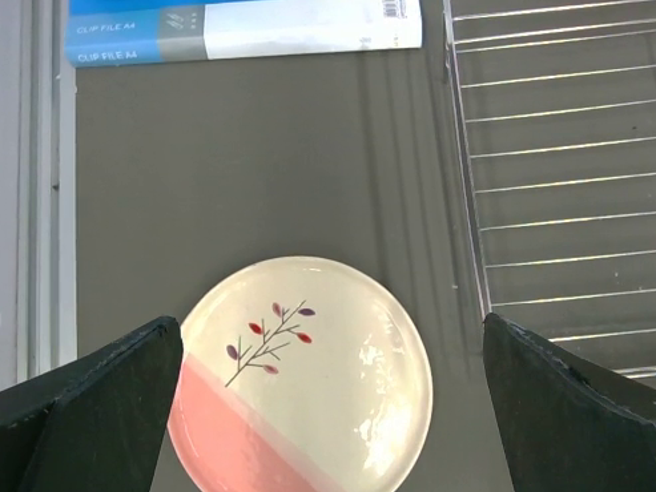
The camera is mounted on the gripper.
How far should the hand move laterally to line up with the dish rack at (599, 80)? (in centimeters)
About 23.0 centimeters to the right, I think.
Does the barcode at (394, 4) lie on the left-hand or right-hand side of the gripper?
The answer is right.
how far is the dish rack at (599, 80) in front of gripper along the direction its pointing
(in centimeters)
32.5 centimeters or so.
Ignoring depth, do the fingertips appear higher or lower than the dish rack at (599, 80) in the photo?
The fingertips are lower in the photo.
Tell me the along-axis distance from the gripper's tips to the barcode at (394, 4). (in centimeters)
About 38.0 centimeters.
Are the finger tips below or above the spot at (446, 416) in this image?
In the image, the finger tips are above the spot at (446, 416).
